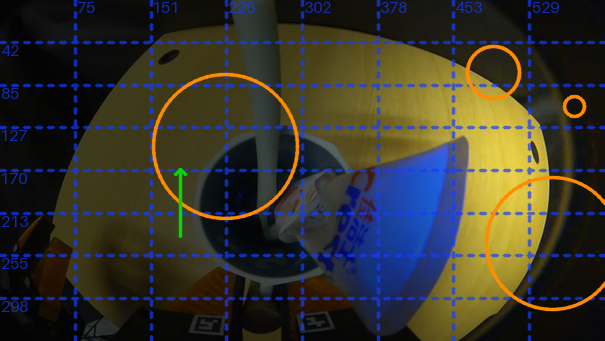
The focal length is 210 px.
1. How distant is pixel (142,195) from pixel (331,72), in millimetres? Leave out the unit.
308
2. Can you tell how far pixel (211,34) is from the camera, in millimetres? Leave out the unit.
307
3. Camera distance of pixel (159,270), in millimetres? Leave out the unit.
169
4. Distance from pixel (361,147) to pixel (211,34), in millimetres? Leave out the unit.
379
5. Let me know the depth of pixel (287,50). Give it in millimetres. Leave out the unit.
280
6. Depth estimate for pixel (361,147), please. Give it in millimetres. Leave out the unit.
225
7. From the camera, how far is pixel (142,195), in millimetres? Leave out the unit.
194
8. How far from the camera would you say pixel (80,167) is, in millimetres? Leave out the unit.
220
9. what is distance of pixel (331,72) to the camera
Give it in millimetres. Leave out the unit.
260
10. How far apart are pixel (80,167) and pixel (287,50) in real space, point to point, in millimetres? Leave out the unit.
449
